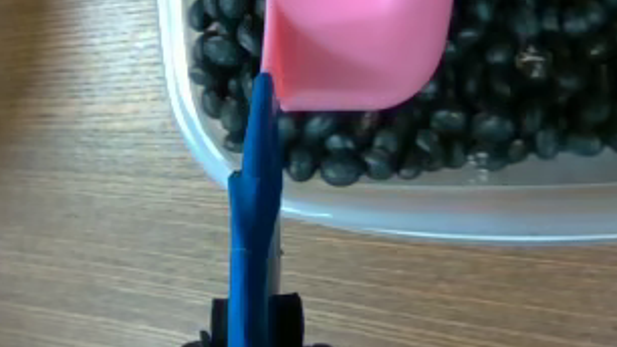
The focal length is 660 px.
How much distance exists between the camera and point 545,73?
17.4 cm

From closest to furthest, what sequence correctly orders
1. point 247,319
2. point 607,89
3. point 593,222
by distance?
point 247,319, point 593,222, point 607,89

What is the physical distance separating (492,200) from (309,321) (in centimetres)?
11.7

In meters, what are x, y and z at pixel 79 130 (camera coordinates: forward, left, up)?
(0.274, 0.099, 0.019)

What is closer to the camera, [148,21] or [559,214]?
[559,214]

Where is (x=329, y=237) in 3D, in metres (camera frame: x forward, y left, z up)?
(0.242, -0.007, -0.023)

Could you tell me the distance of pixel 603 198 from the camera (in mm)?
143

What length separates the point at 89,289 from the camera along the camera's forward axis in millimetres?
286

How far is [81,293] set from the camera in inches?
11.32

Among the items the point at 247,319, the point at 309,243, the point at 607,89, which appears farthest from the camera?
the point at 309,243

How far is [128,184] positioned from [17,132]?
0.209 ft

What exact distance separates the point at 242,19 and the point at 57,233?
0.170 meters

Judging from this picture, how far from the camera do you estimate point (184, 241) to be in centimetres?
26.4

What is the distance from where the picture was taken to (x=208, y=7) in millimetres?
166

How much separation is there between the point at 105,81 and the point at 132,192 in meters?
0.048

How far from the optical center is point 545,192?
15.0 cm

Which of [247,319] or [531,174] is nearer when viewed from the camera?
[247,319]

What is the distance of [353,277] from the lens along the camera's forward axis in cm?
24.1

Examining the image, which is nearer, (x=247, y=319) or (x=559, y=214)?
(x=247, y=319)

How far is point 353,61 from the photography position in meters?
0.130

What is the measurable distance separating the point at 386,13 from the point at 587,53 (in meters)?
0.074

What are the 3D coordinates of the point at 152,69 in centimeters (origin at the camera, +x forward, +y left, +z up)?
(25.7, 6.3, 4.2)

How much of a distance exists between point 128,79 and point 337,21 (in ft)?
0.520
